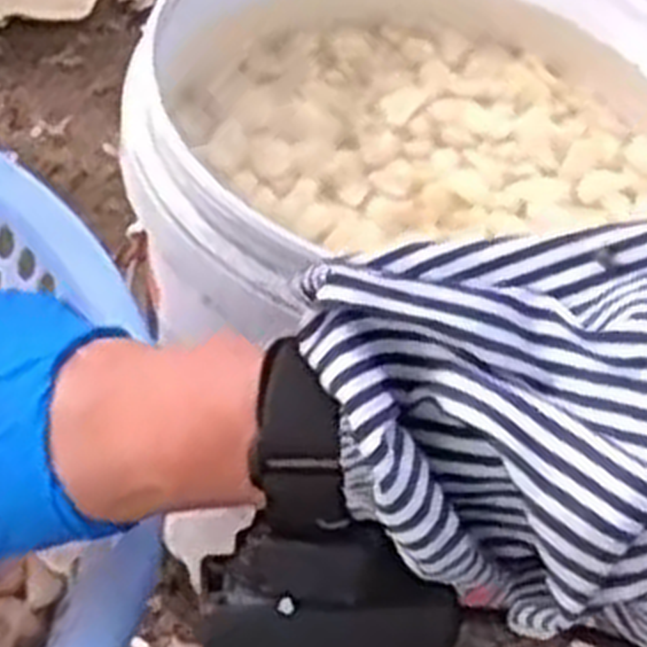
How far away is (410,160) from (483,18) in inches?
4.89

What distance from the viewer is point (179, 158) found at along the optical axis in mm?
653

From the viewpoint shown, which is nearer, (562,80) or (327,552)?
(327,552)

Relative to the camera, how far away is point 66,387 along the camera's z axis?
0.40 m

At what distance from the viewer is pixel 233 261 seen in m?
0.64

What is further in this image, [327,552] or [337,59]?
[337,59]

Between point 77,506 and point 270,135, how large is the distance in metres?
0.43

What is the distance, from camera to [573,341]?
0.36 metres

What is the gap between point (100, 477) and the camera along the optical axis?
38.4 centimetres

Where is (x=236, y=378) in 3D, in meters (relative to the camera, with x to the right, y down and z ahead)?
(-0.024, 0.015, 0.387)

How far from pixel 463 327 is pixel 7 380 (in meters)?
0.13

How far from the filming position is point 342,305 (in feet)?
1.14

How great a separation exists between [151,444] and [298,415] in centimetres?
4.1

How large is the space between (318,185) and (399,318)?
1.391 feet

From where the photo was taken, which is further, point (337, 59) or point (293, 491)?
point (337, 59)

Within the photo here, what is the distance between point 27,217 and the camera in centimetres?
52.8

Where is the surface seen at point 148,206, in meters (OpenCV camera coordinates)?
(-0.085, -0.056, 0.675)

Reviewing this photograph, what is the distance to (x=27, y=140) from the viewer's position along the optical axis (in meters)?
1.20

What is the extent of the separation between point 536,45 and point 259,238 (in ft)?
0.95

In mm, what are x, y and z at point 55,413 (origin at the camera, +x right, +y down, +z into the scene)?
(-74, 25, 391)

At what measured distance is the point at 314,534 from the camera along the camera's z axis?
0.38 metres
